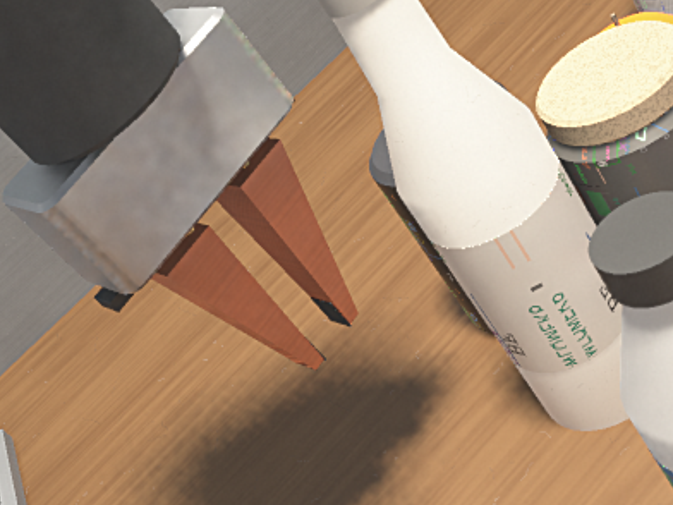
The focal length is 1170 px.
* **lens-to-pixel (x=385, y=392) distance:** 23.7 in
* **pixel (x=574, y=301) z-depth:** 18.2 in
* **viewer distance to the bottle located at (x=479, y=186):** 16.9 in
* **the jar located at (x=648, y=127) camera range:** 19.6 in
